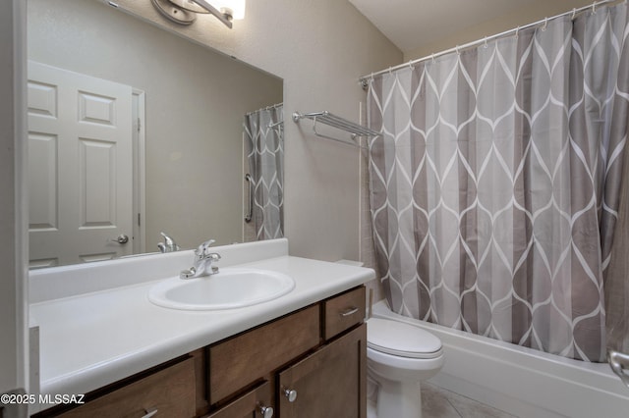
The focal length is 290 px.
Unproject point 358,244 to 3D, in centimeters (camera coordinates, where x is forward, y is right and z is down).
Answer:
(201, 30, 25)

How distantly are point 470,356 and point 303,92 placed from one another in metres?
1.73

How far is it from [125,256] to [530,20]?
277 cm

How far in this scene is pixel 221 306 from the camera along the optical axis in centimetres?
70

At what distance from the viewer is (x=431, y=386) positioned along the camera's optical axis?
1.75m

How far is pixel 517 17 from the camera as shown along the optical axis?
2035 millimetres

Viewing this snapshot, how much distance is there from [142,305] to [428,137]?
1.71 metres

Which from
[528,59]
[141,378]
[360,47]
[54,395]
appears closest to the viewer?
[54,395]

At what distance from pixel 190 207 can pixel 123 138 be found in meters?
0.31

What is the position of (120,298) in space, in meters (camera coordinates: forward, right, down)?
(0.79, -0.53, 0.24)

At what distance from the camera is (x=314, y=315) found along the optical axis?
87 cm

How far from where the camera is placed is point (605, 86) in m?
1.35

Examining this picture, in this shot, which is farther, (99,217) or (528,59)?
(528,59)

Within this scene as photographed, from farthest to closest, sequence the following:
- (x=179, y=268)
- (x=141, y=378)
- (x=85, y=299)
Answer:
(x=179, y=268)
(x=85, y=299)
(x=141, y=378)

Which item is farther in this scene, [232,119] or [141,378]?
[232,119]

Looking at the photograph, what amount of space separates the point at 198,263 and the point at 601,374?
5.94 feet

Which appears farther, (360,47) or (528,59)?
(360,47)

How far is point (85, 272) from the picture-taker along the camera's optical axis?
83cm

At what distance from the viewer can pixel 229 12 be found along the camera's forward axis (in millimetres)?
1165

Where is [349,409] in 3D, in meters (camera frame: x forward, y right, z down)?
(1.02, 0.12, 0.71)

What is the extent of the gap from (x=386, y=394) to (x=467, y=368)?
0.56 meters

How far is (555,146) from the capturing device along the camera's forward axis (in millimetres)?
1418

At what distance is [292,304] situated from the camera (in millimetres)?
778
